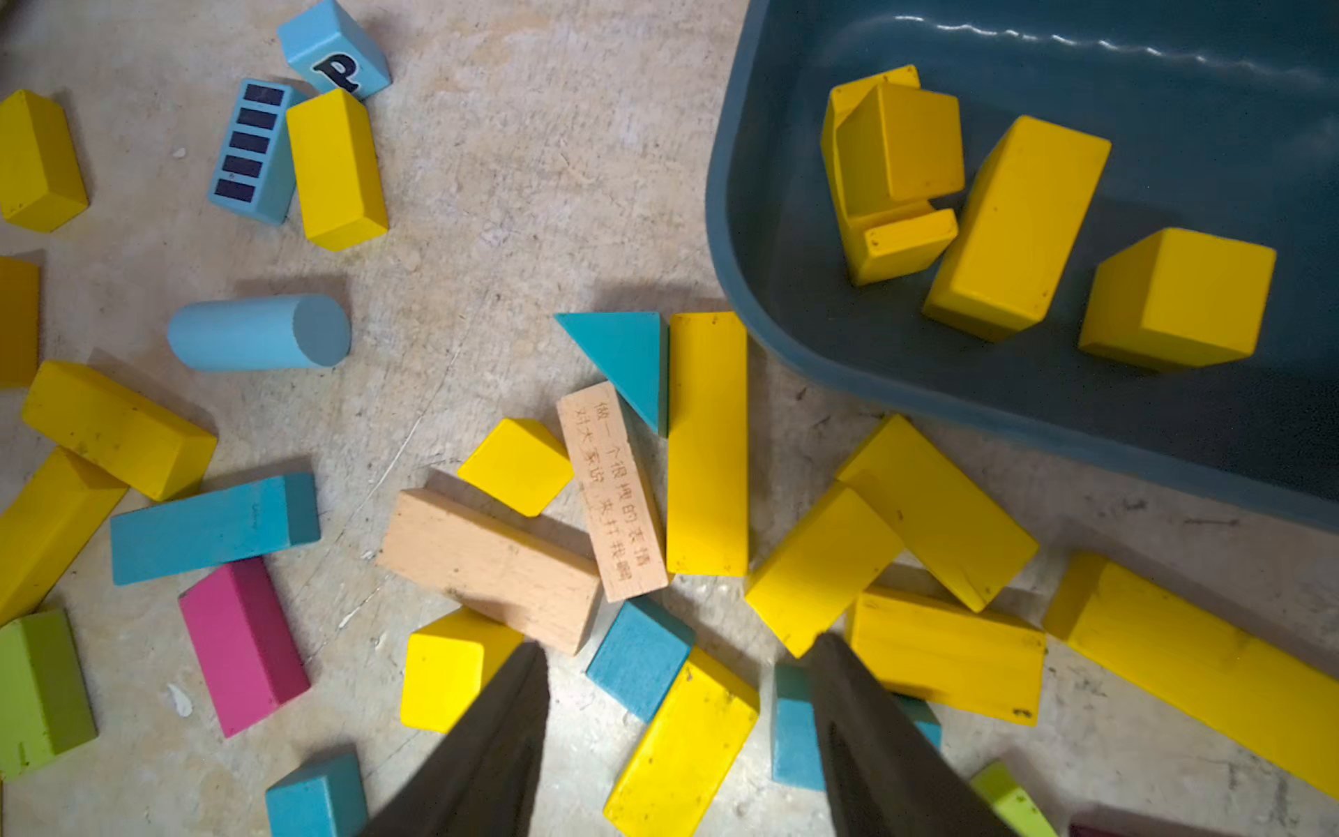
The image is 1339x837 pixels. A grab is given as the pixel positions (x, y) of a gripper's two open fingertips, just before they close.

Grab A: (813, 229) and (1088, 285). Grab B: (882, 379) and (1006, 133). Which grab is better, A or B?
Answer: A

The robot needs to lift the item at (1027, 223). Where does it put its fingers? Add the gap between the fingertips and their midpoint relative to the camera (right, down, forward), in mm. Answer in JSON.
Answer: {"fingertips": [[852, 301], [1039, 89]], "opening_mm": 89, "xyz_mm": [91, -67, 157]}

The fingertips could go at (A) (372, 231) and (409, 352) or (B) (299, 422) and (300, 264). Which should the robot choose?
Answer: B

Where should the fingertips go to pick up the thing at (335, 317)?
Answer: [[280, 399], [282, 287]]

